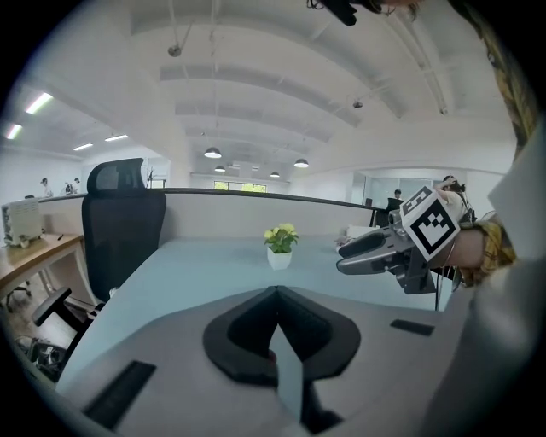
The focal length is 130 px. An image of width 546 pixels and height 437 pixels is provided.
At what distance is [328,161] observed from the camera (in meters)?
4.232

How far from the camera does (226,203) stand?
2.135 ft

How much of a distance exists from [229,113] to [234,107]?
0.238 m

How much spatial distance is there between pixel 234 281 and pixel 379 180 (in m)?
5.373

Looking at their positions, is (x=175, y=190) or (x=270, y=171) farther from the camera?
(x=270, y=171)

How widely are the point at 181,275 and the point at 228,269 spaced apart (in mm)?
147

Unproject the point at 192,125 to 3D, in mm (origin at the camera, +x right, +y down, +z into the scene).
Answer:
(-2789, -3179, 3275)

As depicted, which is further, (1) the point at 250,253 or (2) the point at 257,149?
(2) the point at 257,149

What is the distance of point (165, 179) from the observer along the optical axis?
3.767 metres

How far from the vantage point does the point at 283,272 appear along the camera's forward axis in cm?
41.3

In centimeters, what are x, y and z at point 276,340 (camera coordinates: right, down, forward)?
(0.1, 21.1, 17.8)

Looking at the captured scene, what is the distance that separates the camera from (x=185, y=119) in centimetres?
294.4

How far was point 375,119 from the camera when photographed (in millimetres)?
2528

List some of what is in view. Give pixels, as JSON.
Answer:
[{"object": "black office chair", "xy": [124, 221]}]

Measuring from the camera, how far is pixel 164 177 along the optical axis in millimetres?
3732

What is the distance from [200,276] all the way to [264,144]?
5.164 meters

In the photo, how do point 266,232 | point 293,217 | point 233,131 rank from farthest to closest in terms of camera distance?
point 233,131 > point 293,217 > point 266,232

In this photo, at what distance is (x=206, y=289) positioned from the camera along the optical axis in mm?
287
